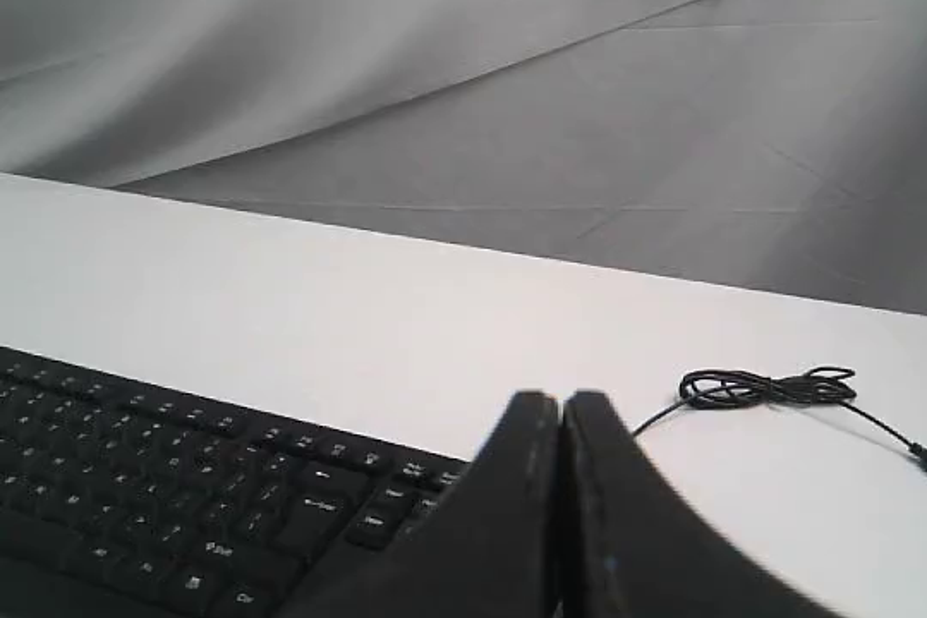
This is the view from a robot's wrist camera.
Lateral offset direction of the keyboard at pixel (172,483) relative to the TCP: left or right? left
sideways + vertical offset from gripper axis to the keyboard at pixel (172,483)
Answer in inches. 7.0 to the left, 6.6 down
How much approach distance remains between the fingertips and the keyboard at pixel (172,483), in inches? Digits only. 9.6
